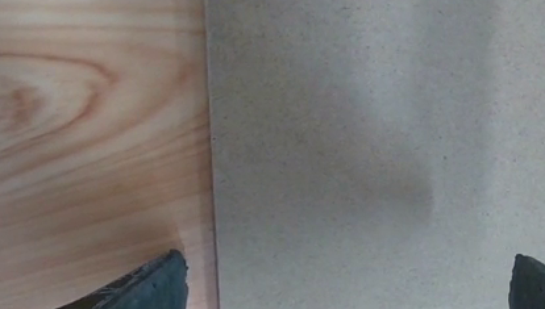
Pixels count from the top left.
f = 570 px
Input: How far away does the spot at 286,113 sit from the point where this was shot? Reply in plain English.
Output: The distance from the camera to the spot at 286,113 is 0.147 m.
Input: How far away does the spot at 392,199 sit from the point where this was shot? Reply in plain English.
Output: The distance from the camera to the spot at 392,199 is 0.164 m.
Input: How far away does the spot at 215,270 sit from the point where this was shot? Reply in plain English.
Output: The distance from the camera to the spot at 215,270 is 0.159 m.
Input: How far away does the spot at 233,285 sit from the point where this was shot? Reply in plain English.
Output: The distance from the camera to the spot at 233,285 is 0.162 m.
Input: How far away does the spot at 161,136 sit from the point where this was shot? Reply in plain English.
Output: The distance from the camera to the spot at 161,136 is 0.142 m.
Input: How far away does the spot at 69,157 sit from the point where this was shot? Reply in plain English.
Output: The distance from the camera to the spot at 69,157 is 0.139 m.
